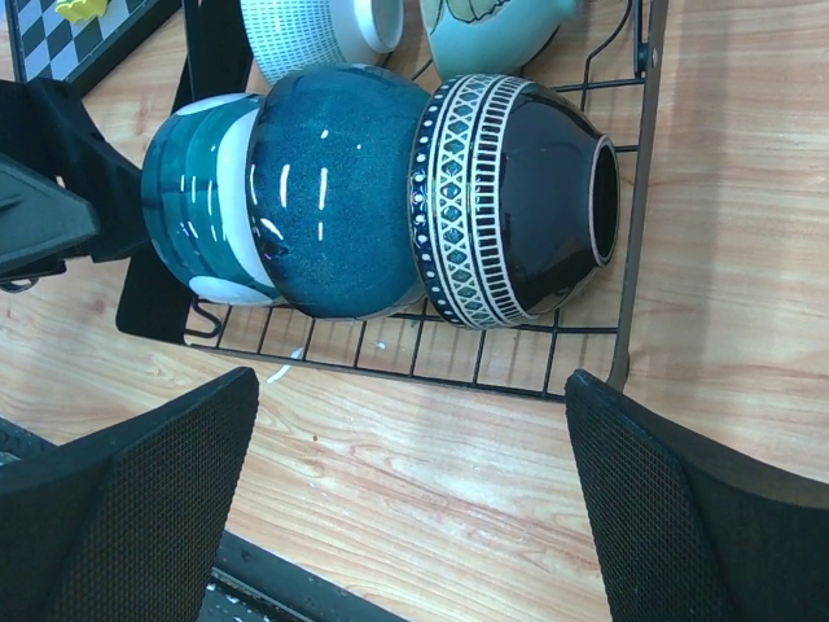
Prompt: Before I do anything, I need to know how wide the dark blue glazed bowl @ column 338, row 115 is. (in centimetres)
Response: Somewhere near 6.2 cm.

Prompt: Roughly how long would you say the dark blue glazed bowl @ column 338, row 115 is (centimetres)?
Response: Estimated 10.4 cm.

Prompt: The dish rack @ column 514, row 362 is how far from the dark blue glazed bowl @ column 338, row 115 (centimetres)?
Response: Just about 15.3 cm.

Prompt: What's the z-distance of the dish rack @ column 514, row 362 from the camera (centimetres)?
Response: I'd estimate 29.5 cm.

